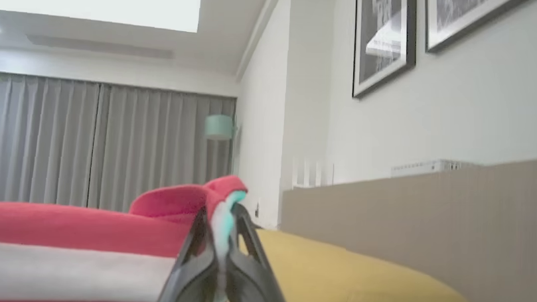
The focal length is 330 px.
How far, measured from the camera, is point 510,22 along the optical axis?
987mm

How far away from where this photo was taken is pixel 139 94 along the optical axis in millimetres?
3584

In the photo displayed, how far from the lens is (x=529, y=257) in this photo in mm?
570

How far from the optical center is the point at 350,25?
1.928 m

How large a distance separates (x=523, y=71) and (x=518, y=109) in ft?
0.309

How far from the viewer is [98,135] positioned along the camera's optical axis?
336.8cm

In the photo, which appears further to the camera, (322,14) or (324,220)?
(322,14)

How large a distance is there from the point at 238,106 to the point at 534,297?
333.0 centimetres

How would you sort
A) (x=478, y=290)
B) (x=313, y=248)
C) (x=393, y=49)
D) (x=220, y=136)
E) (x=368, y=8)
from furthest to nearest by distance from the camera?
(x=220, y=136) → (x=368, y=8) → (x=393, y=49) → (x=313, y=248) → (x=478, y=290)

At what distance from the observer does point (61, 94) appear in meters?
3.336

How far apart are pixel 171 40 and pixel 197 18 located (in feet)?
1.836

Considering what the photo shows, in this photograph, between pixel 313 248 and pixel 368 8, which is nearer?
pixel 313 248

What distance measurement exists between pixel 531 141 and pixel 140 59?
354.2 centimetres

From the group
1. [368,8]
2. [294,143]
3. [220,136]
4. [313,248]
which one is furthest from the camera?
[220,136]

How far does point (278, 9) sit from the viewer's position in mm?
2388

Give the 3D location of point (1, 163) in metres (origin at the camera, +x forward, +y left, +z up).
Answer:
(3.024, 2.767, -0.108)

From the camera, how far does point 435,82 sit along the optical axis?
48.72 inches

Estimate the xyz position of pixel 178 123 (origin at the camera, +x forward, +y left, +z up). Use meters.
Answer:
(3.646, 1.016, 0.309)

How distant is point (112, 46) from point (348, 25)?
8.355 feet

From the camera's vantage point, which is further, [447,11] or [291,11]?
[291,11]

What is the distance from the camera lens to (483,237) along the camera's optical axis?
658 mm

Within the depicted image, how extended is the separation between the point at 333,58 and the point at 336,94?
247 millimetres

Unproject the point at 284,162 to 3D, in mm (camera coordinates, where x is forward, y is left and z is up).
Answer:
(1895, -86, -70)
